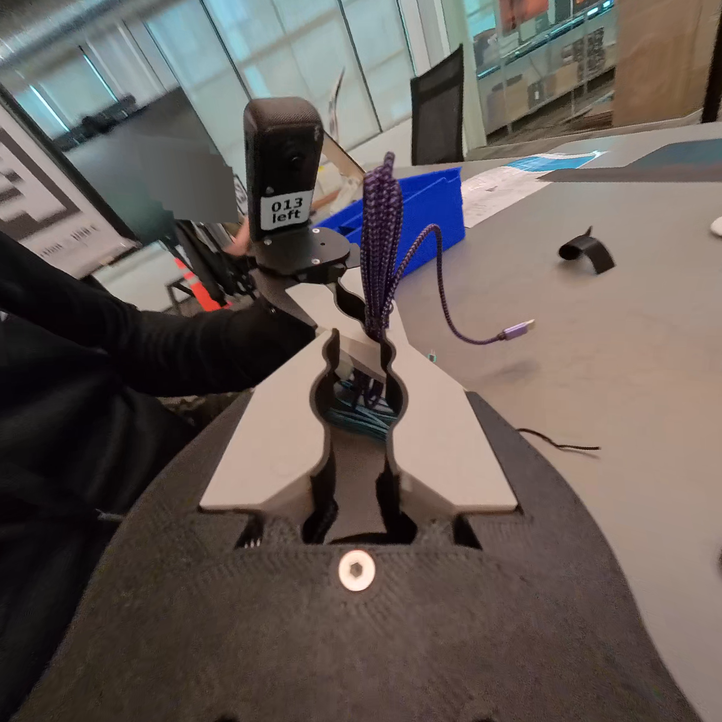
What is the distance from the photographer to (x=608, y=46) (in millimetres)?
3924

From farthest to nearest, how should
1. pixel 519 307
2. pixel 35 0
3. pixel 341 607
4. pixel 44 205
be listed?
pixel 35 0
pixel 44 205
pixel 519 307
pixel 341 607

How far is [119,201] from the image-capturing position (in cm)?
303.5

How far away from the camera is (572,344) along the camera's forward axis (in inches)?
9.72

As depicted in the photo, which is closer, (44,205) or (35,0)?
(44,205)

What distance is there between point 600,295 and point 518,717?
32.9 centimetres

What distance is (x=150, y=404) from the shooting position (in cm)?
30.5

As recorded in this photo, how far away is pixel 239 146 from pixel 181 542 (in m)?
5.345

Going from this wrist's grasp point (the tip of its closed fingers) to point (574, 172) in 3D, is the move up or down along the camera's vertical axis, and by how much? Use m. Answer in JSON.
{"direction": "up", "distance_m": 0.308}

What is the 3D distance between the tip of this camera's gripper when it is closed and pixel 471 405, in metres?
0.076

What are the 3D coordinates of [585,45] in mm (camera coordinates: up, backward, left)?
(4043, -3885, -2881)

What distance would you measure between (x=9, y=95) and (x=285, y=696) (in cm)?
93.3

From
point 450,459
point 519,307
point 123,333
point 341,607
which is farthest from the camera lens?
point 123,333

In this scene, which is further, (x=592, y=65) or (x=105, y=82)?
(x=592, y=65)

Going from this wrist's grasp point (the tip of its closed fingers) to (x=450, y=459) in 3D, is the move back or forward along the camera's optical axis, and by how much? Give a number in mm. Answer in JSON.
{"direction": "back", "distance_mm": 80}

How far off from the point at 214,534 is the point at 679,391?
258mm

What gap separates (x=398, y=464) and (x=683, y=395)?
0.713ft

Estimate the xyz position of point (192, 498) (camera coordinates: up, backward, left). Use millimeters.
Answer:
(-29, -64, 35)

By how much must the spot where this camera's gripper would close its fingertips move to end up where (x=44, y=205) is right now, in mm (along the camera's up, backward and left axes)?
(282, -427, 605)

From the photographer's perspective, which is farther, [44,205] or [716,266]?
[44,205]

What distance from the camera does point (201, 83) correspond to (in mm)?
3828

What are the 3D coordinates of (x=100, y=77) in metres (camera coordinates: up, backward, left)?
(3.238, -3.462, 2.972)

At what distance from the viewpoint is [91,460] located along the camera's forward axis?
22.2cm

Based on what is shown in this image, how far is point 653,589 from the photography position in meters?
0.130

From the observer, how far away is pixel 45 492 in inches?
7.31

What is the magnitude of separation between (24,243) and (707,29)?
3754mm

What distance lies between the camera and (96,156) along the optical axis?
112.01 inches
